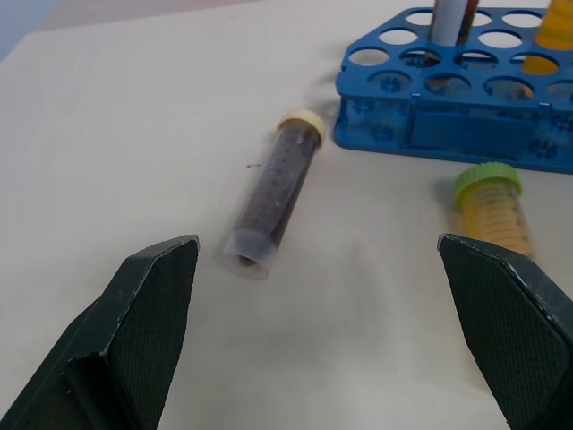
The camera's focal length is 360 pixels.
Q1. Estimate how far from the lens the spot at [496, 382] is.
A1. The spot at [496, 382] sits about 7.5 centimetres away.

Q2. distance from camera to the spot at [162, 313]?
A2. I'd say 7.5 centimetres.

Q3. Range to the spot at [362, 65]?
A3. About 24.6 centimetres from the camera.

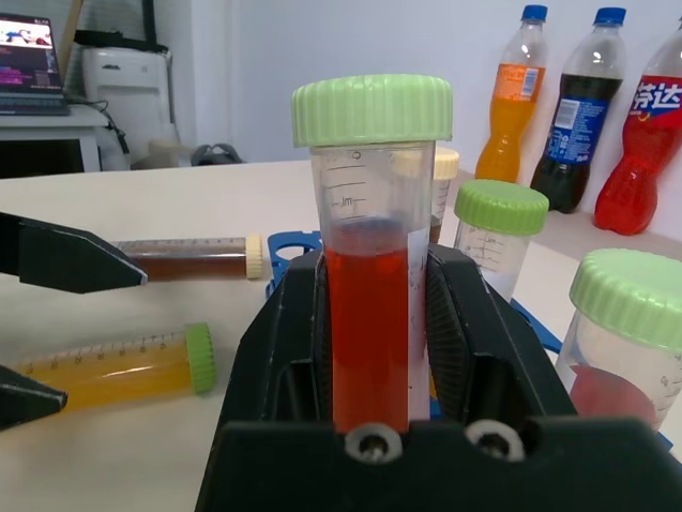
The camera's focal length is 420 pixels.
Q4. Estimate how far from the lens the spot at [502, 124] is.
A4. The spot at [502, 124] sits about 60.3 centimetres away.

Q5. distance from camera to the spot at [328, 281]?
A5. I'd say 9.7 centimetres.

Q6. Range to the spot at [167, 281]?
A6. About 30.6 centimetres from the camera.

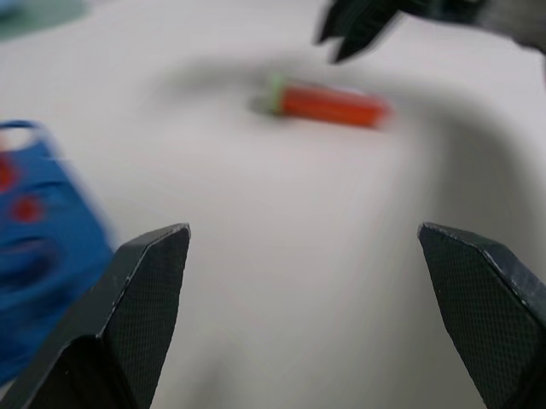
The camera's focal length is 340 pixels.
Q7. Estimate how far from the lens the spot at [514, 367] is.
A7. The spot at [514, 367] sits about 6.2 centimetres away.

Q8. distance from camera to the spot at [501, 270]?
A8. I'd say 6.7 centimetres.

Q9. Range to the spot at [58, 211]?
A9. About 15.3 centimetres from the camera.

